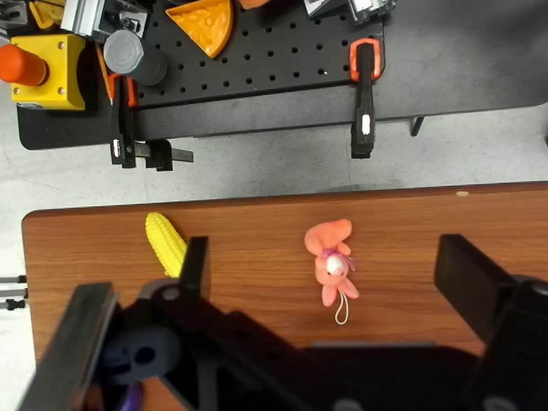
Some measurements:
1. Can you tell me which is farther away, the point at (x=359, y=284) or the point at (x=3, y=359)?
The point at (x=3, y=359).
2. Given 90 centimetres, is the point at (x=131, y=36) nearer the camera than that? (Y/N)
Y.
3. What's the distance from my viewpoint to the point at (x=250, y=21) in centimeters? No need to be exact.
About 45 centimetres.
4. From the viewpoint of this shot, is the point at (x=366, y=249) under 19 centimetres away? (Y/N)
N.
5. What distance is the point at (x=214, y=251) from the camera at in centimeters? No need to be exact.
About 46 centimetres.
6. Depth of the point at (x=153, y=206) from the viewer in centimeters? No need to be exact.
About 48 centimetres.
7. What's the 3D distance the point at (x=366, y=249) to the point at (x=131, y=36) in centimeters? No need to be exact.
About 32 centimetres.
